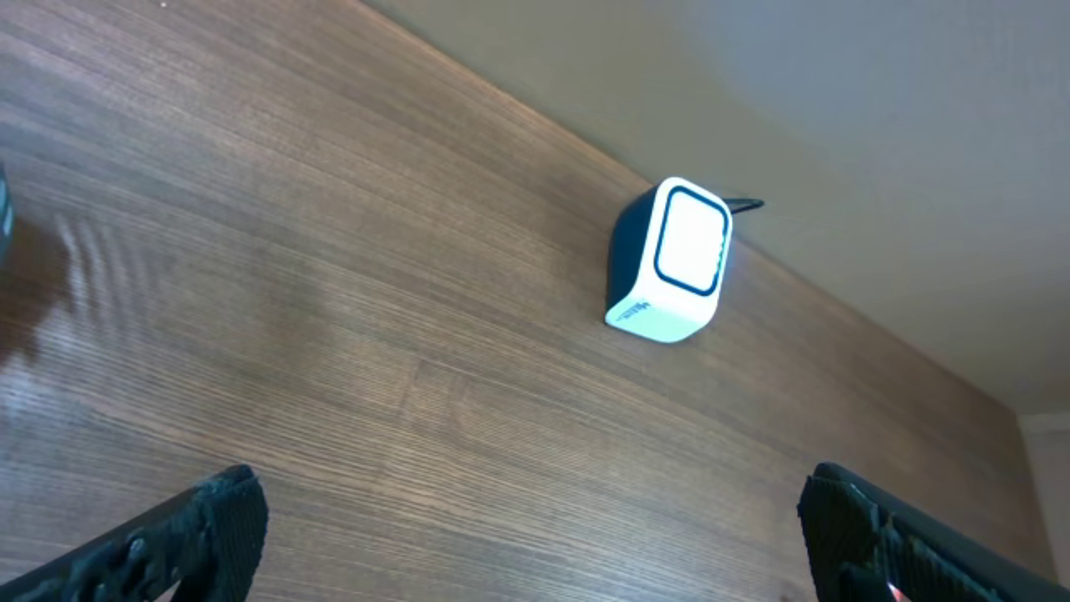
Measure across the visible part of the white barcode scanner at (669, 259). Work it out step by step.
Physical span ≈ 13.8 cm
Endpoints: (636, 333), (701, 188)
Apparent span = sqrt((701 - 636)^2 + (333 - 188)^2) = 159 px
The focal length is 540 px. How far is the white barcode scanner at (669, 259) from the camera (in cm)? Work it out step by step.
Distance from the camera = focal length * physical span / apparent span = 540 * 13.8 / 159 = 46.9 cm
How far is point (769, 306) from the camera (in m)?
0.620
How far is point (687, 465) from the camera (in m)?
0.477
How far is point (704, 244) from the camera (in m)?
0.470
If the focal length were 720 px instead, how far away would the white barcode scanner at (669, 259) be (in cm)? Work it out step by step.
Distance from the camera = focal length * physical span / apparent span = 720 * 13.8 / 159 = 62.5 cm
